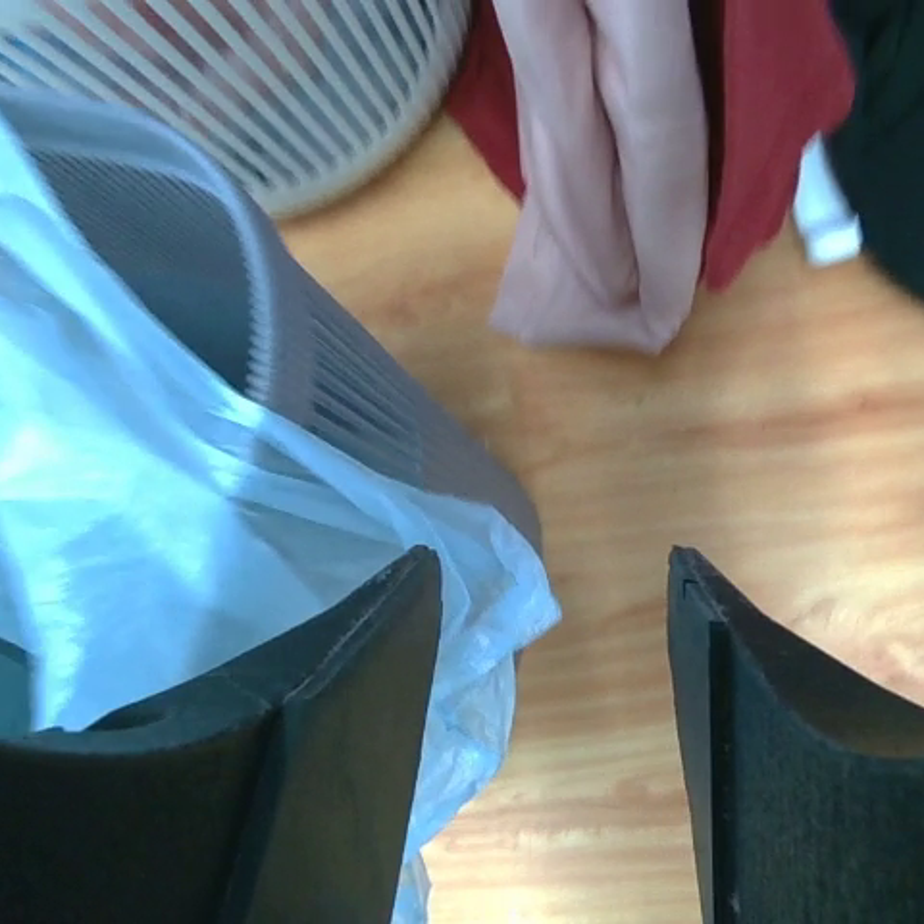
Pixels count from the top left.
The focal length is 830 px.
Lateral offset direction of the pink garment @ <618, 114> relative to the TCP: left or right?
Right, that's it.

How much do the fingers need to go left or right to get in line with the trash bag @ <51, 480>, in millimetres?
For the trash bag @ <51, 480>: 103 mm left.

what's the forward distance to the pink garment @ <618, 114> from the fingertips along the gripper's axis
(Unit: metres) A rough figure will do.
I'd say 0.17 m.

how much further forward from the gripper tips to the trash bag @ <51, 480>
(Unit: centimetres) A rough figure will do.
Approximately 2 cm.

